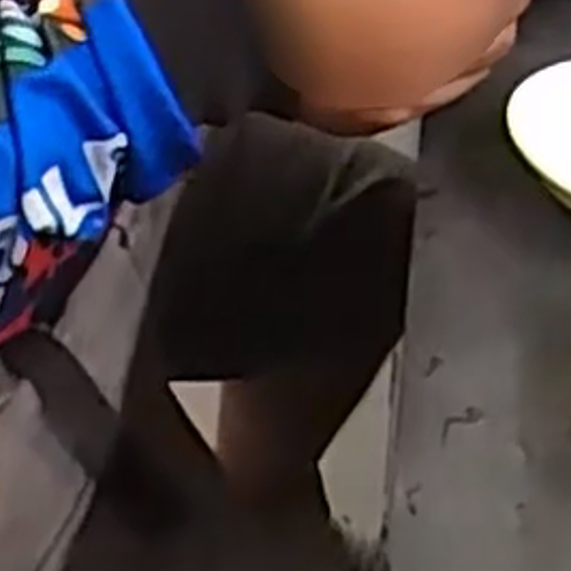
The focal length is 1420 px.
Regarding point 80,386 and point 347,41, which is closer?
point 347,41

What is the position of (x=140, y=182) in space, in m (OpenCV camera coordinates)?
(-0.051, -0.037, 0.512)

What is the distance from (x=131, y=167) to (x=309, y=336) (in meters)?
0.501

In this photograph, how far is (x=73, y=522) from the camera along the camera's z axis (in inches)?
24.84

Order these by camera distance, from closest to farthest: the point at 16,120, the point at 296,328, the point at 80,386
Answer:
1. the point at 16,120
2. the point at 80,386
3. the point at 296,328

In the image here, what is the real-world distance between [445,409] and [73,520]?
276mm

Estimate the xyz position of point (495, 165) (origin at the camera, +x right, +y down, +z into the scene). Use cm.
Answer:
(7.2, -4.1, 48.4)

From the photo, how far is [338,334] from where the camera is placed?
39.09 inches

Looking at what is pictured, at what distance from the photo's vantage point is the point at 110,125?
474 millimetres

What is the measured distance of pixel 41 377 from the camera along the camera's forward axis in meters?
0.661

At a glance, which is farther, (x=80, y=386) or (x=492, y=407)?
(x=80, y=386)

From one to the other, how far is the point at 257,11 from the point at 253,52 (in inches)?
0.86

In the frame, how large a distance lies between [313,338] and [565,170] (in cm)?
55.0

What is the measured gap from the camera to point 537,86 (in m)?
0.490

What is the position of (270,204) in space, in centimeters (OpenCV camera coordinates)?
(-0.9, -5.1, 90.2)

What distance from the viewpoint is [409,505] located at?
0.375m

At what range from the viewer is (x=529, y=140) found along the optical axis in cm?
46.1

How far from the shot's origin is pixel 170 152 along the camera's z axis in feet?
1.650

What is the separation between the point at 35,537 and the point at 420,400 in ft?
0.888

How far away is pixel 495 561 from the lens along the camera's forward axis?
1.178 ft

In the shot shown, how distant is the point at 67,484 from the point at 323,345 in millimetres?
385

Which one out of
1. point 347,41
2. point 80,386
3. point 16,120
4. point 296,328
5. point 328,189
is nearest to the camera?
point 16,120

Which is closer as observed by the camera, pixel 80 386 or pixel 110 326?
pixel 80 386
